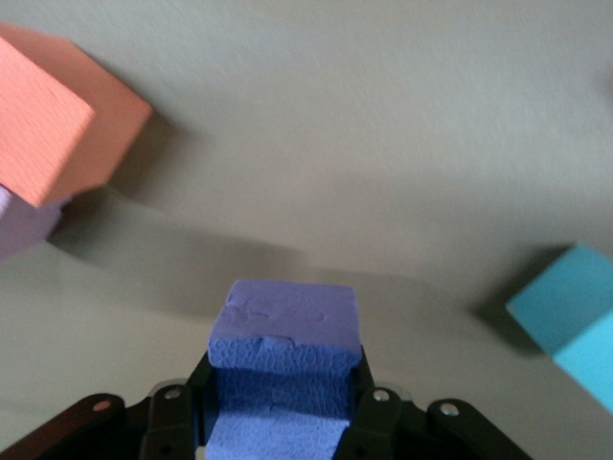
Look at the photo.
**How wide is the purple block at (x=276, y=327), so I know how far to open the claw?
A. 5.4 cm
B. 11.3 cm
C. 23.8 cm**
A

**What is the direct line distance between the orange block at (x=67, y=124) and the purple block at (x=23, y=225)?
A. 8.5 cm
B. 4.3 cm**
A

